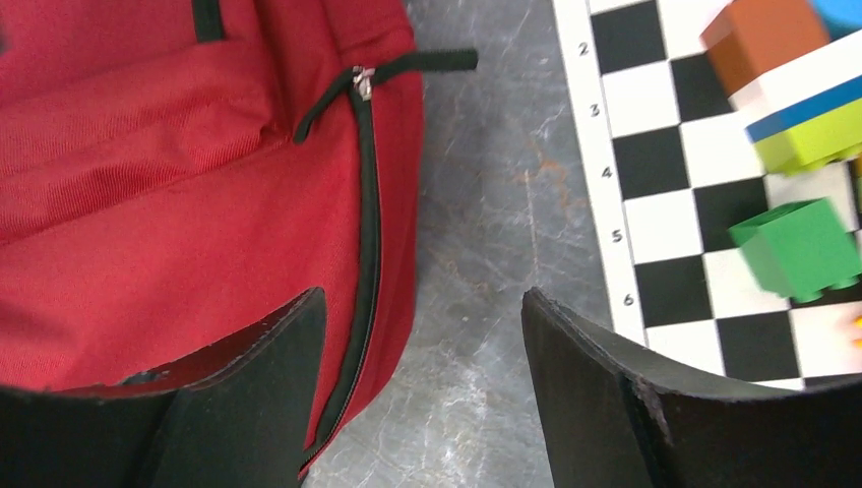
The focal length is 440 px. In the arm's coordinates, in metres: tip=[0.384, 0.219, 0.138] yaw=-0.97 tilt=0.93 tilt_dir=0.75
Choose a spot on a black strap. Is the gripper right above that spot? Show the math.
Black strap: at (210, 20)
Where the gripper would land: (465, 278)
Offset right in the image: about -0.094 m
Offset up in the image: about 0.112 m
Image right, in the arm's axes = (cos(yaw), sin(yaw)) = (cos(-0.97), sin(-0.97)) = (0.565, -0.825)
Image up, in the arm's axes = (-sin(yaw), cos(yaw)) = (0.825, 0.565)
Move = offset right * image right + offset up * image up = -0.094 * (0.565, -0.825) + 0.112 * (0.825, 0.565) = (0.039, 0.141) m
Target = tip + move = (0.384, 0.219) + (0.039, 0.141) = (0.423, 0.360) m
Distance to move = sqrt(0.039^2 + 0.141^2) = 0.146 m
Lined up (within 0.02 m)? 0.146 >= 0.02, so no
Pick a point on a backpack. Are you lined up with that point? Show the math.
Backpack: at (210, 119)
Where the gripper would land: (465, 278)
Offset right in the image: about -0.100 m
Offset up in the image: about 0.072 m
Image right, in the arm's axes = (cos(yaw), sin(yaw)) = (cos(-0.97), sin(-0.97)) = (0.565, -0.825)
Image up, in the arm's axes = (-sin(yaw), cos(yaw)) = (0.825, 0.565)
Move = offset right * image right + offset up * image up = -0.100 * (0.565, -0.825) + 0.072 * (0.825, 0.565) = (0.003, 0.123) m
Target = tip + move = (0.384, 0.219) + (0.003, 0.123) = (0.387, 0.342) m
Distance to move = sqrt(0.003^2 + 0.123^2) = 0.123 m
Lined up (within 0.02 m)? 0.123 >= 0.02, so no
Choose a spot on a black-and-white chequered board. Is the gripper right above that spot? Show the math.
Black-and-white chequered board: at (677, 182)
Where the gripper would land: (465, 278)
Offset right in the image: about 0.120 m
Offset up in the image: about 0.055 m
Image right, in the arm's axes = (cos(yaw), sin(yaw)) = (cos(-0.97), sin(-0.97)) = (0.565, -0.825)
Image up, in the arm's axes = (-sin(yaw), cos(yaw)) = (0.825, 0.565)
Move = offset right * image right + offset up * image up = 0.120 * (0.565, -0.825) + 0.055 * (0.825, 0.565) = (0.113, -0.068) m
Target = tip + move = (0.384, 0.219) + (0.113, -0.068) = (0.497, 0.151) m
Distance to move = sqrt(0.113^2 + (-0.068)^2) = 0.132 m
Lined up (within 0.02 m)? 0.132 >= 0.02, so no
